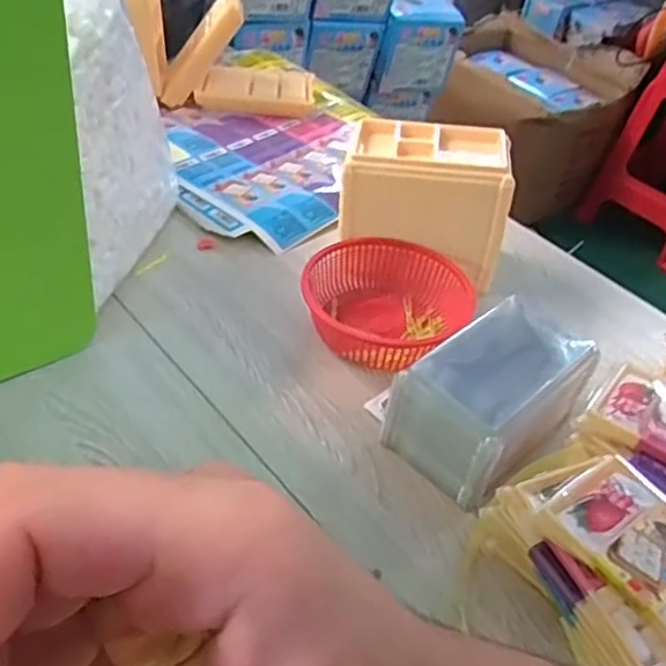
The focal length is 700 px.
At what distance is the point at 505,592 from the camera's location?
0.42 meters

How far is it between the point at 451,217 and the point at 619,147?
1.80 m

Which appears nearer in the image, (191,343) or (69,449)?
(69,449)

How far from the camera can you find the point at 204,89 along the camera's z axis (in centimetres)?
83.9

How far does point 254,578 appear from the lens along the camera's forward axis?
0.381 feet

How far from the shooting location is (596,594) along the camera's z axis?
1.191 ft

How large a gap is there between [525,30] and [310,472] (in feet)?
7.69

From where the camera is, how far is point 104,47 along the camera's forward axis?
0.49 metres

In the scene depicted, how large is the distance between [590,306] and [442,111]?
156.6 cm

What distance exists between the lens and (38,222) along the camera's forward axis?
1.532 ft

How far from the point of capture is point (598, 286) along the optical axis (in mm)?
649

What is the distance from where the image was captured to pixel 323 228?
0.68m

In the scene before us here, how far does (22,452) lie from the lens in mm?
457

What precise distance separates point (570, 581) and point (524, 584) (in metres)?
0.05

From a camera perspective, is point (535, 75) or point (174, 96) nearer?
point (174, 96)

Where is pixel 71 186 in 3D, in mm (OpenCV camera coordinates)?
(-171, -95, 456)

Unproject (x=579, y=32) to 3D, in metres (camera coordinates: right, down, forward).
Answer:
(0.904, -1.099, 2.609)

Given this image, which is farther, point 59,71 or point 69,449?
point 69,449

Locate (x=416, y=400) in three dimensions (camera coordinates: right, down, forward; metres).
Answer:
(0.054, 0.044, 0.454)

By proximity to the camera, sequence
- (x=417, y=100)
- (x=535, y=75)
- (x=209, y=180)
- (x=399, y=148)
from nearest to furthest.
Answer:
(x=399, y=148) → (x=209, y=180) → (x=417, y=100) → (x=535, y=75)

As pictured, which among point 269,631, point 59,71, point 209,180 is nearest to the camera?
point 269,631

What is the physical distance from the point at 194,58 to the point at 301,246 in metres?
0.31

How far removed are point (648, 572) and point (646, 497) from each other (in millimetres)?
52
